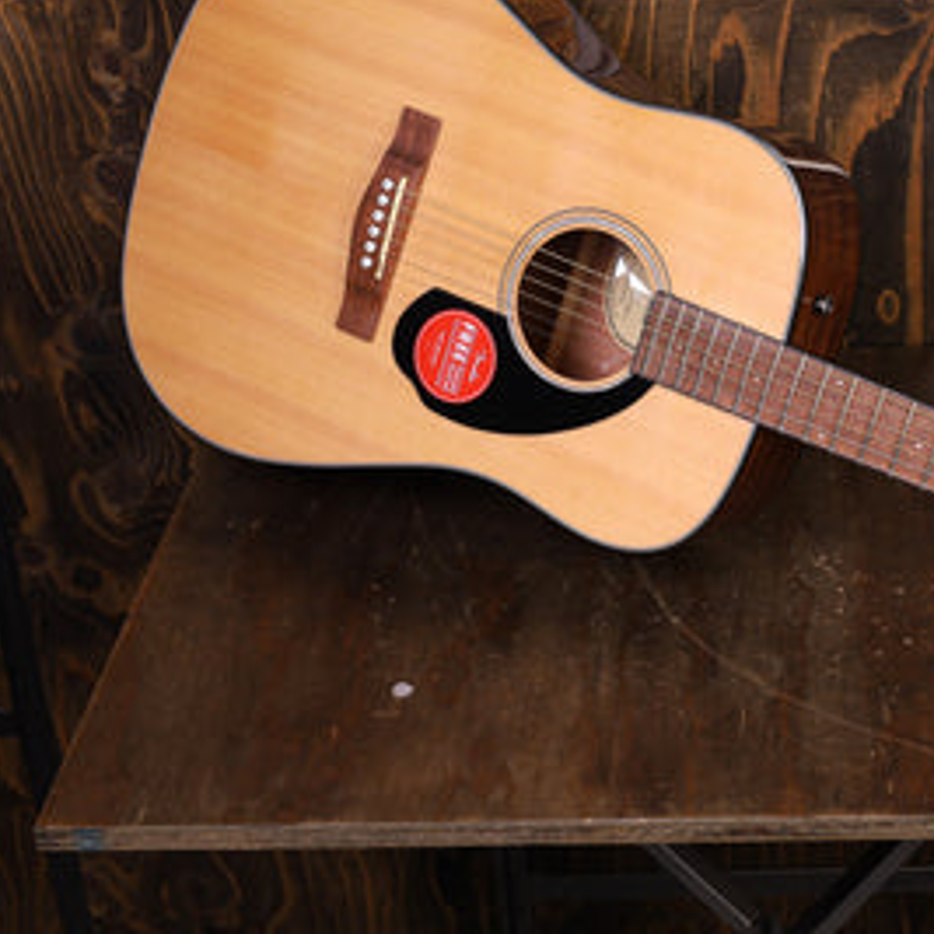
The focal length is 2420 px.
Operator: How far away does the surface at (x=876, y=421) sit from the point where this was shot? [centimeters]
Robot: ~156 cm
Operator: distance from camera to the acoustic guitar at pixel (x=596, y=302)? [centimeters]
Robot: ~165 cm
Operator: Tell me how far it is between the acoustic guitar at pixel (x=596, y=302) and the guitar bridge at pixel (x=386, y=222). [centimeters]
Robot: ~15 cm
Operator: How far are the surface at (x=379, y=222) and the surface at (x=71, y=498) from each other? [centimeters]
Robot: ~51 cm
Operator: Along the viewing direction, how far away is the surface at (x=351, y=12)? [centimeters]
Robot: ~166 cm
